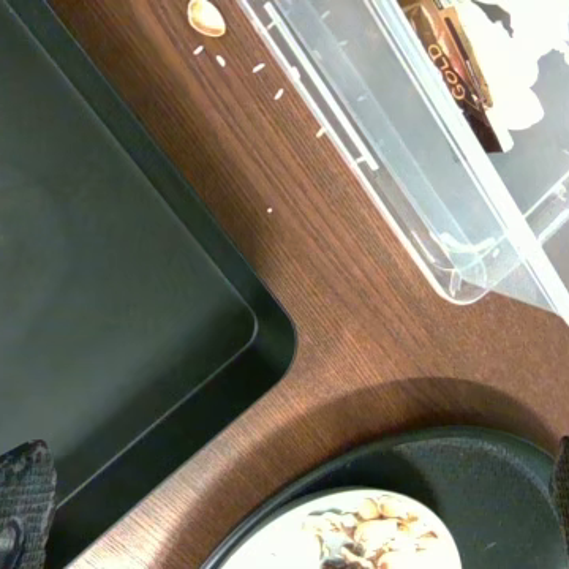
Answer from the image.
Measure the sideways offset of the shallow black tray @ x=38, y=305 from the jaws. I need it in centimeters. A rough figure will do.
left 13 cm
Along the approach axis only, how far from the fingertips to the shallow black tray @ x=38, y=305? I need it in centimeters. A rough figure will do.
~15 cm
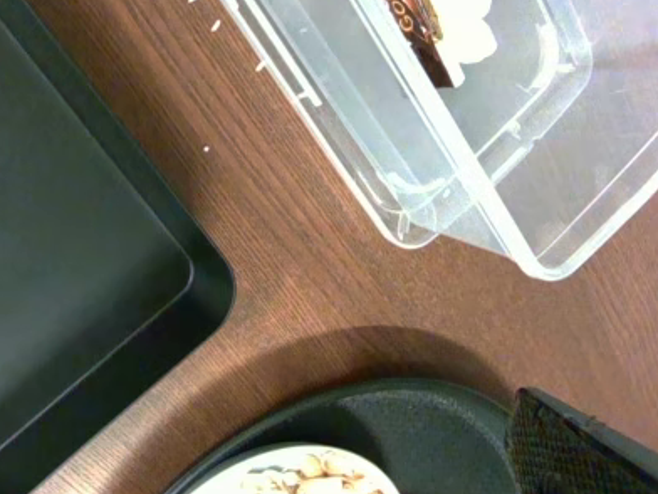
Measure the sideways offset of the shallow black tray @ x=14, y=278 from the jaws. I need it in centimeters. A rough figure will do.
left 11 cm
Along the approach axis only, how far from the fingertips to the shallow black tray @ x=14, y=278? I need it in centimeters. A rough figure will do.
~15 cm
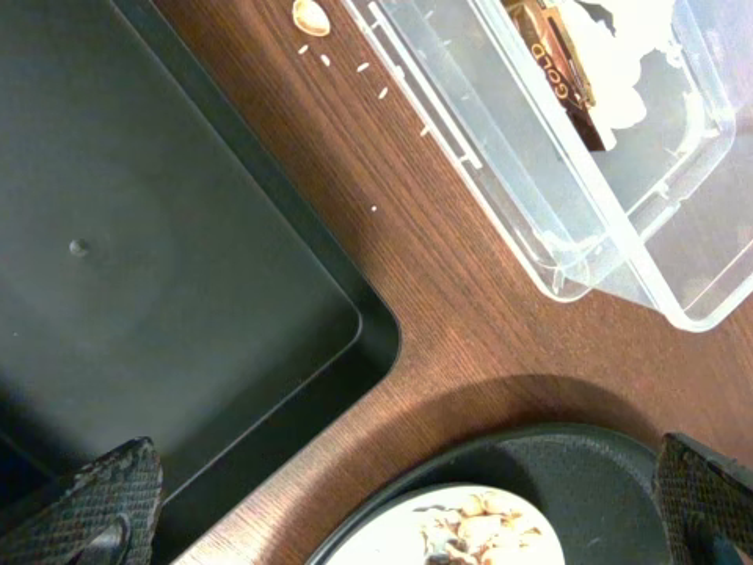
Measure the sideways offset of the shallow black tray @ x=145, y=303 from the jaws. I need it in centimeters. A rough figure will do.
left 13 cm
Along the approach axis only, how far from the fingertips to the shallow black tray @ x=145, y=303? I need it in centimeters. A rough figure will do.
~15 cm
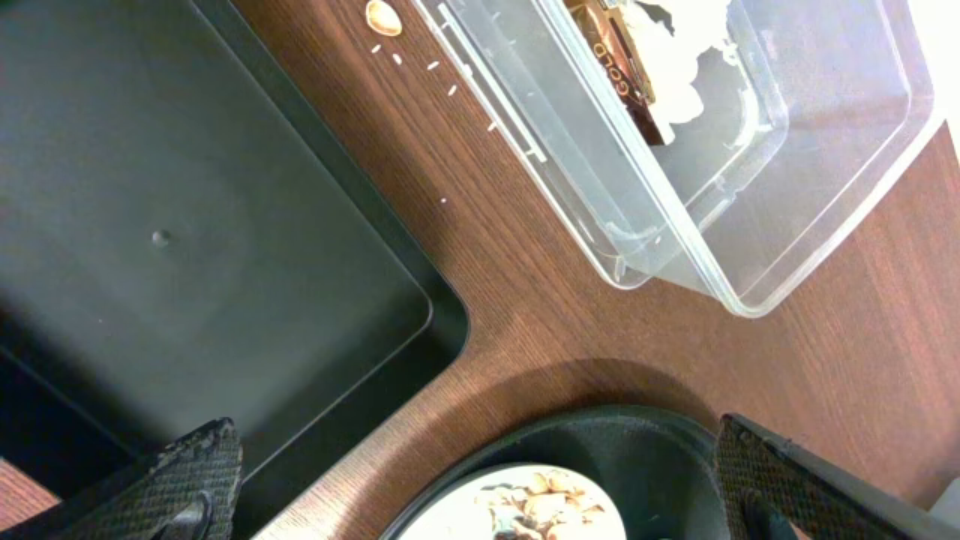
Measure the sideways offset of the shallow black tray @ x=225, y=290 from the jaws. I need it in centimeters. A rough figure will do.
left 13 cm
Along the approach axis only, how far from the fingertips to the shallow black tray @ x=225, y=290? I need it in centimeters. A rough figure will do.
~15 cm
